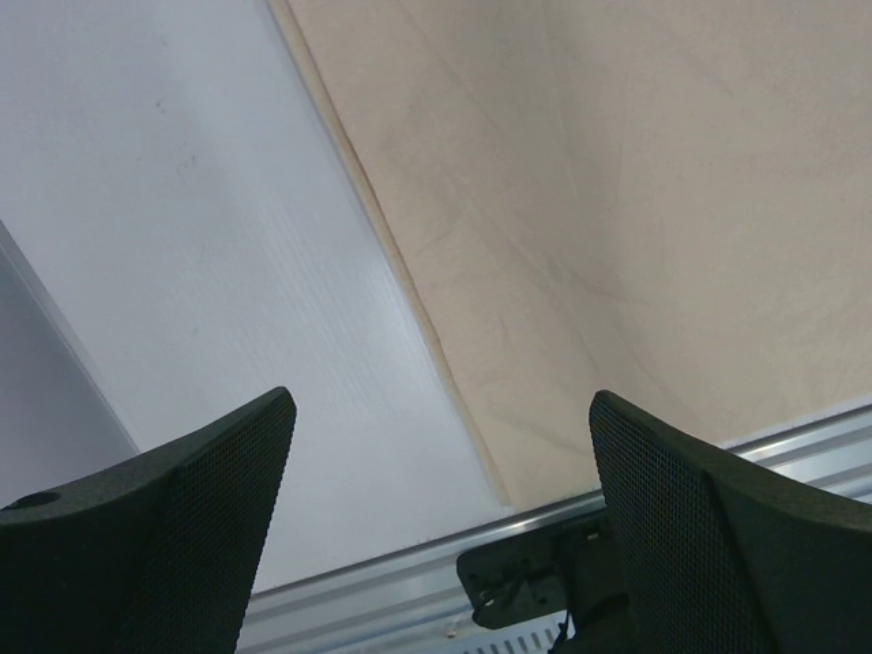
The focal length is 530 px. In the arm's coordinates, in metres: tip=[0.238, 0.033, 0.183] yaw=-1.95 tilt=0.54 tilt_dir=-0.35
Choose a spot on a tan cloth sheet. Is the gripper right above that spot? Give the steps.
Tan cloth sheet: at (621, 187)
Going straight down, the gripper lands at: (448, 273)
Gap right in the picture ≈ 0.096 m
Gap up in the picture ≈ 0.049 m
Picture right, in the arm's axes = (cos(yaw), sin(yaw)) = (cos(-1.95), sin(-1.95)) = (-0.370, -0.929)
Picture up, in the arm's axes = (-sin(yaw), cos(yaw)) = (0.929, -0.370)
Move = gap right × picture right + gap up × picture up = 0.096 × (-0.370, -0.929) + 0.049 × (0.929, -0.370) = (0.010, -0.107) m
New position = tip + move = (0.238, 0.033) + (0.010, -0.107) = (0.248, -0.074) m
Distance to move = √(0.010² + (-0.107)²) = 0.107 m
Lined up (within 0.02 m)? 0.107 ≥ 0.02, so no
